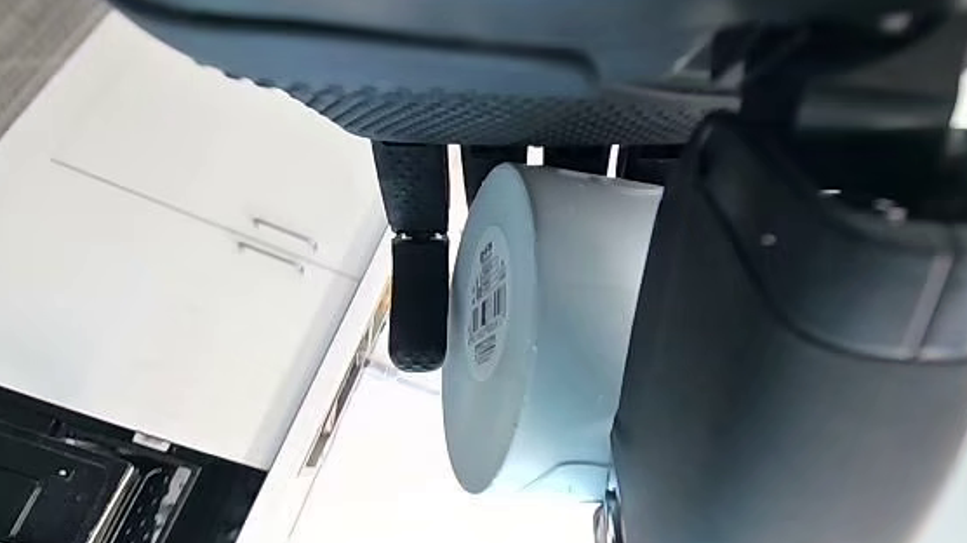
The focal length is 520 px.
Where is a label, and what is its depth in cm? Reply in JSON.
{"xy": [487, 279], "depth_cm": 10.8}
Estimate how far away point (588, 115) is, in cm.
8.7
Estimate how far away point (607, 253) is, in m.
0.087
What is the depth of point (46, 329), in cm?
91.3
